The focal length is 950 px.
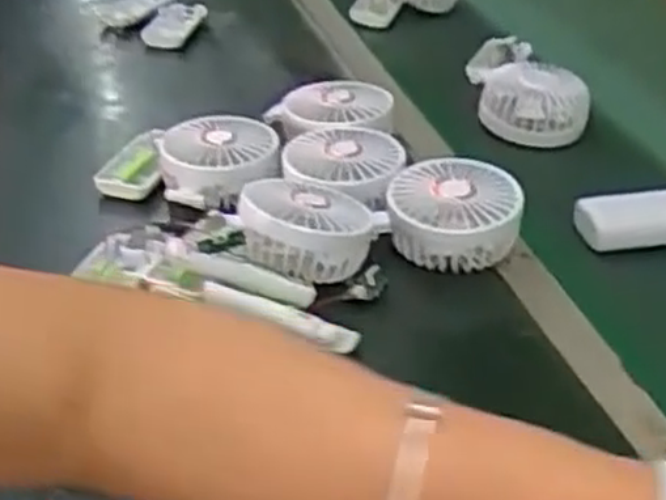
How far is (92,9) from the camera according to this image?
1017mm

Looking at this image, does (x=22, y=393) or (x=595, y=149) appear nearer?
(x=22, y=393)

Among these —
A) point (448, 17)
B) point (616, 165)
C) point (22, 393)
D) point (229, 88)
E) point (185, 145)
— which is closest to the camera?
point (22, 393)

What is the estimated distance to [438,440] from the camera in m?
0.329

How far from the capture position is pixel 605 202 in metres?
0.702

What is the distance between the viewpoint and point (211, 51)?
3.098 ft

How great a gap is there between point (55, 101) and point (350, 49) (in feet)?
0.978

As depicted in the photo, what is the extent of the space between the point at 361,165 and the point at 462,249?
99mm

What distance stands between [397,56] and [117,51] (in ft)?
0.998

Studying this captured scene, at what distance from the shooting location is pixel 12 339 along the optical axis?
0.322 metres

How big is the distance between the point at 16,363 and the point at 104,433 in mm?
39

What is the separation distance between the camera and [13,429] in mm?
326

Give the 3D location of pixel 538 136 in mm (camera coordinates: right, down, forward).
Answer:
(171, -94, 815)

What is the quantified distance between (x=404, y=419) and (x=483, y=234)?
29.6 centimetres

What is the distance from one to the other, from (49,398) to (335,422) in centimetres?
10.0

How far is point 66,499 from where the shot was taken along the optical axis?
1.527ft

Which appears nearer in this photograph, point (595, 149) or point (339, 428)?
point (339, 428)

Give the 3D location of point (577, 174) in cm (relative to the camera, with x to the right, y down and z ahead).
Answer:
(20.2, -6.2, 81.3)

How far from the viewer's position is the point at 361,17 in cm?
104.8

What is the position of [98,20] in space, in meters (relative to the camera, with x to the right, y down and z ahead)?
(-0.249, -0.245, 1.008)

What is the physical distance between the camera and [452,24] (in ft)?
3.474

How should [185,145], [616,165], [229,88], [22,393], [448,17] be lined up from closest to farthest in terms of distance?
1. [22,393]
2. [185,145]
3. [616,165]
4. [229,88]
5. [448,17]

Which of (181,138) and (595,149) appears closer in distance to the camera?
(181,138)
